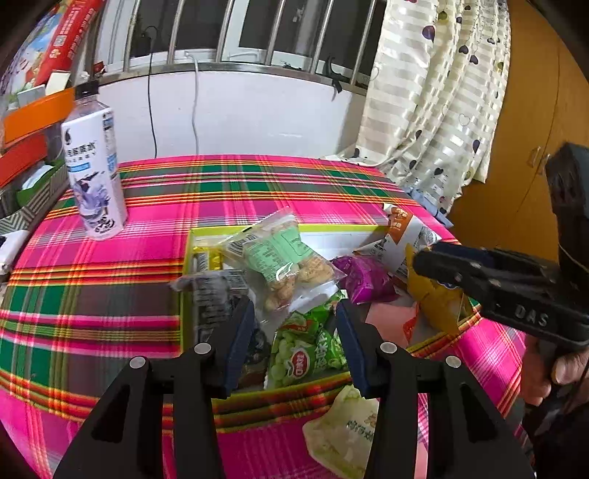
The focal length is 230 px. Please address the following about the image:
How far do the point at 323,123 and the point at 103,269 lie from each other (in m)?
0.70

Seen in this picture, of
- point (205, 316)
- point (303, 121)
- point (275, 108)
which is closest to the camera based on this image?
point (205, 316)

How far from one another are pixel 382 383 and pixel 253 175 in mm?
391

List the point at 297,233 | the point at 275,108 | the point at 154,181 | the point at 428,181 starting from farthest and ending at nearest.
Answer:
the point at 428,181 > the point at 275,108 > the point at 154,181 > the point at 297,233

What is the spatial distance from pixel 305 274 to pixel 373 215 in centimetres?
24.3

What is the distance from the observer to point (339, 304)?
113 mm

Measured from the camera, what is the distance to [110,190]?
0.18m

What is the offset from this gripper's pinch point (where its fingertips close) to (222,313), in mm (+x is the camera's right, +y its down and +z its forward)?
(-44, 6, 2)

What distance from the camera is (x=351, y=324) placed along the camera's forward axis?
3.72 inches

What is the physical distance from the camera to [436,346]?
0.603 ft

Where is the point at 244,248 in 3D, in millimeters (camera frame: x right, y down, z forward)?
(-38, 1, 176)

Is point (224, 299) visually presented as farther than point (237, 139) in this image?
No

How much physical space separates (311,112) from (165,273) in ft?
2.09

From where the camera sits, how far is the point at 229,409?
121 mm

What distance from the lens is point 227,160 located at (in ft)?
1.42

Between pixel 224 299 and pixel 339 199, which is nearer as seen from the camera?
pixel 224 299

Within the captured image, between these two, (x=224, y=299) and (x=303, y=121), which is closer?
(x=224, y=299)

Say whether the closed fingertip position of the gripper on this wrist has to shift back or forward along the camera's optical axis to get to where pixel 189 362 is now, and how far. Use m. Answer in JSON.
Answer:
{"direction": "back", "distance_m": 0.064}

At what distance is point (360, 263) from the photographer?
8.01 inches

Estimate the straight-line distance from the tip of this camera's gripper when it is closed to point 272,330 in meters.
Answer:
0.03

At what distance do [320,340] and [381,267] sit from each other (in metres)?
0.11

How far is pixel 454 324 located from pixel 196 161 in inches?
19.08

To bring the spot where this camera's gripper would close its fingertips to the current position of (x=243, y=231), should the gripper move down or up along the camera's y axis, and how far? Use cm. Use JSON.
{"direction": "up", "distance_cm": 4.9}

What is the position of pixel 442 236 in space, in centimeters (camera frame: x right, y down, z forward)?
(29.0, -2.1, 36.8)

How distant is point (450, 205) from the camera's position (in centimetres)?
85.2

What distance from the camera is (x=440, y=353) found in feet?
0.58

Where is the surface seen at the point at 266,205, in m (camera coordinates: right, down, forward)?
(-0.038, -0.061, 0.321)
